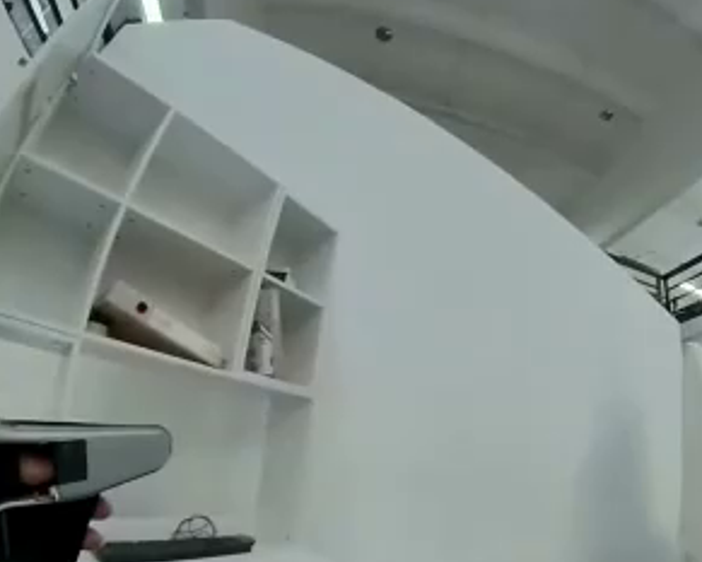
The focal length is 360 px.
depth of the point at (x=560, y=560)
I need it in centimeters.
102.0
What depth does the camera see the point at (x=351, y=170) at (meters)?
1.782
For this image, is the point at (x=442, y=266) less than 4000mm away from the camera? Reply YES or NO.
YES
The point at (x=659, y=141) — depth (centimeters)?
408.2
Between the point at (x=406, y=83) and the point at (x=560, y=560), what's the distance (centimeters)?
544.8
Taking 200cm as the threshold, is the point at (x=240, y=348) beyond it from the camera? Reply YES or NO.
NO
